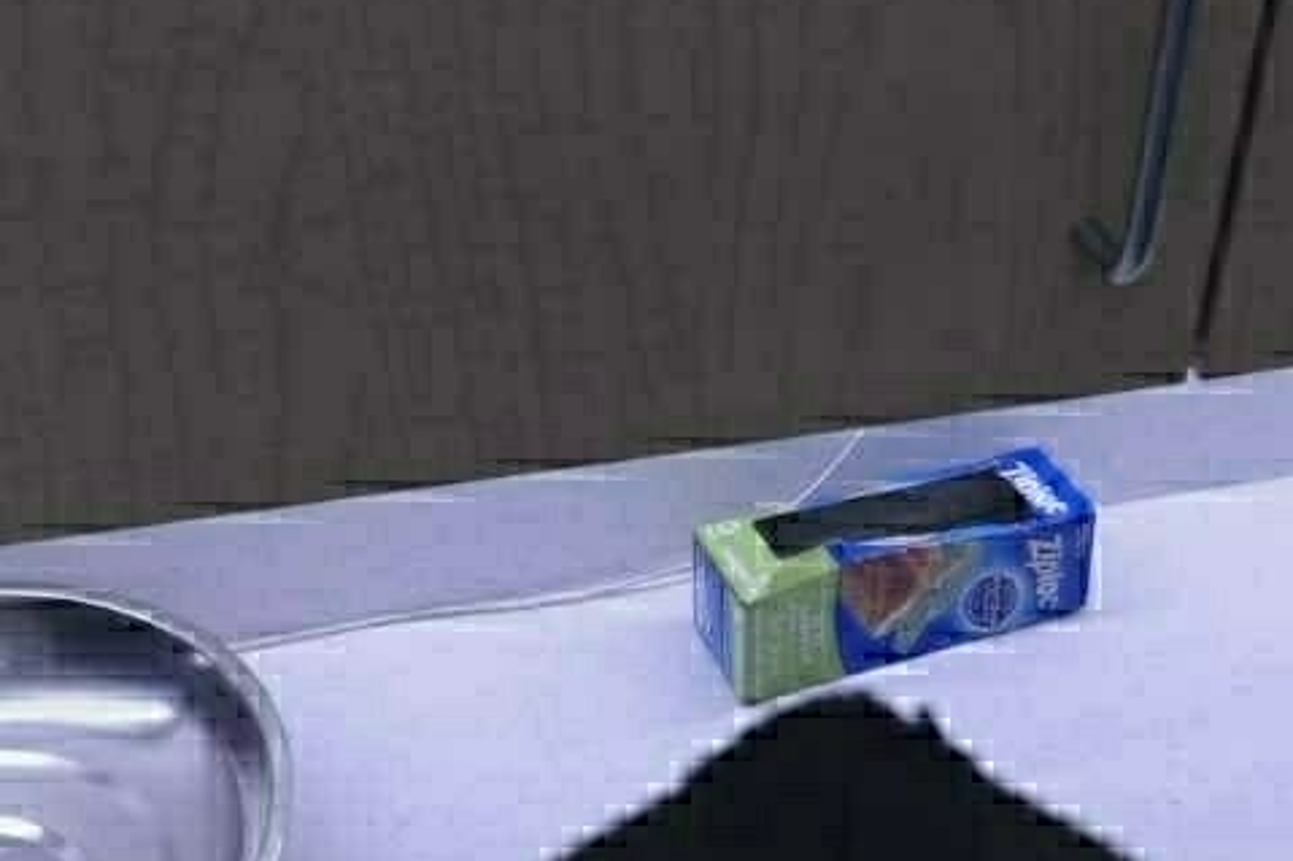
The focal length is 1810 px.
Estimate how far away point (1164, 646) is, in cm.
82.6
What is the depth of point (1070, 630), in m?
0.831
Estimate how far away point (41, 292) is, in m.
0.638
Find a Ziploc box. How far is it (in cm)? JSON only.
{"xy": [784, 576], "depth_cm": 74.3}
